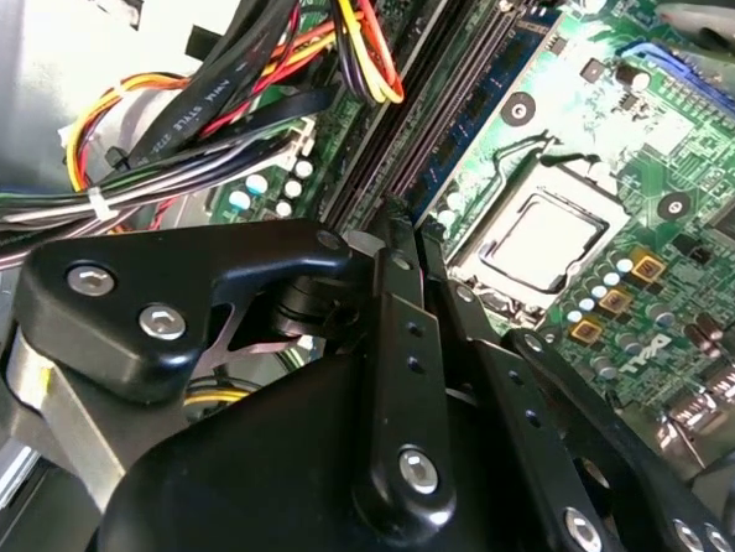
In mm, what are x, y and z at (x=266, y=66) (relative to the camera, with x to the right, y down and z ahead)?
(-24, -49, 113)

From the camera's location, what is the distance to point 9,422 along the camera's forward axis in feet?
0.258

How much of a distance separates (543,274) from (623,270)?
0.102 feet

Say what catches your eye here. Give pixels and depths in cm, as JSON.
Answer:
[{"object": "blue ram stick", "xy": [498, 90], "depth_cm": 14.7}]

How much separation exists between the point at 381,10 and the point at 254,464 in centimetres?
13.8

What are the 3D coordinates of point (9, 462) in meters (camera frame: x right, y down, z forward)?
(-0.089, 0.046, 0.120)

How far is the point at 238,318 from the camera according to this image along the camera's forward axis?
0.318ft

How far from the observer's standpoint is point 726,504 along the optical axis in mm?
187

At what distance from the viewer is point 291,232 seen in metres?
0.110

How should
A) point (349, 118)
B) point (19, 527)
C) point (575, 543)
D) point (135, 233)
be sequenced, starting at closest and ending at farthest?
point (575, 543) < point (135, 233) < point (349, 118) < point (19, 527)

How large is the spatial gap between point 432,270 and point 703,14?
0.087 metres

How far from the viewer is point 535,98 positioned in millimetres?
165

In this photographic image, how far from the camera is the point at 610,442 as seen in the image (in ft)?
0.315

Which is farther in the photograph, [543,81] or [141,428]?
[543,81]

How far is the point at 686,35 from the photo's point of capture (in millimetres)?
132

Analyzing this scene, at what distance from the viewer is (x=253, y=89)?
4.45 inches

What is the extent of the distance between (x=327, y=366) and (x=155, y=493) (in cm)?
3.5
